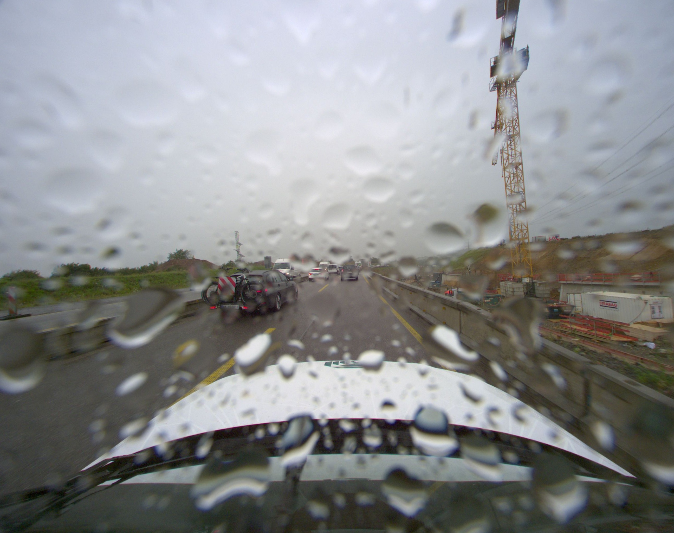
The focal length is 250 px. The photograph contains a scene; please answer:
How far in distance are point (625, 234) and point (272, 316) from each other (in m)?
91.7

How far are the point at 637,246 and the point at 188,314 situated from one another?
83.7 meters

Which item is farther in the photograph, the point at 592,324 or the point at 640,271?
the point at 640,271

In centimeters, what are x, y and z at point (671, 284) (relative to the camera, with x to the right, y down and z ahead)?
(3412, 194, 2607)

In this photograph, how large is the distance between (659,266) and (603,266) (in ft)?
109

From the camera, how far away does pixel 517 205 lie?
33.5m

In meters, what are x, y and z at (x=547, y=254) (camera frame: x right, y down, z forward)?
(63.93, -3.16, 78.42)

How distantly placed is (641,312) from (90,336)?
36.1 meters

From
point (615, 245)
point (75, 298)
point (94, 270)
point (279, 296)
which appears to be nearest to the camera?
point (279, 296)

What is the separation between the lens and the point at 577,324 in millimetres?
21463

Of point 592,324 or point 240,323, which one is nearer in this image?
point 240,323

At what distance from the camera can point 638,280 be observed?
29272mm

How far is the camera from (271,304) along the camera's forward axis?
733cm

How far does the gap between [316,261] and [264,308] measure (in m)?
18.4

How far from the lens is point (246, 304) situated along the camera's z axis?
6956mm

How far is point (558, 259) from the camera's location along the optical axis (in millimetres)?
72714

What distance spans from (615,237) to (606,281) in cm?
4777

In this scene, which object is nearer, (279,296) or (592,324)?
(279,296)

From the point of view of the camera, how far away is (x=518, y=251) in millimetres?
33437

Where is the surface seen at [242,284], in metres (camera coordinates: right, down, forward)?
(-2.76, 0.53, 7.05)

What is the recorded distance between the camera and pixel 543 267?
73.3 meters

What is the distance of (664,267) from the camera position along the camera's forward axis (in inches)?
1209

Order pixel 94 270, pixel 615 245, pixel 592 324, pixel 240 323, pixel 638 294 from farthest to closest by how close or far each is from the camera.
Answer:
1. pixel 94 270
2. pixel 615 245
3. pixel 638 294
4. pixel 592 324
5. pixel 240 323
